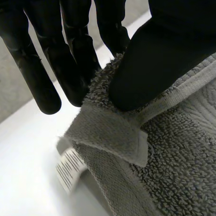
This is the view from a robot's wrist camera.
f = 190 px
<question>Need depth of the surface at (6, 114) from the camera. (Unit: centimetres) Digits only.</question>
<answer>55.3</answer>
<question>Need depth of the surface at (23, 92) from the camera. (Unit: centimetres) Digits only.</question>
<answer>57.2</answer>
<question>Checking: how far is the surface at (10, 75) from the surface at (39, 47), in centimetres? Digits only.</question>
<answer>12.3</answer>
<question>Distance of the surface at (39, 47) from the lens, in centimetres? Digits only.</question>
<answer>57.7</answer>
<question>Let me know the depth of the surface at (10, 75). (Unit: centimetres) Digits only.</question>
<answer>54.4</answer>
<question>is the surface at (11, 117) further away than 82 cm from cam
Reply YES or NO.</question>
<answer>NO.</answer>
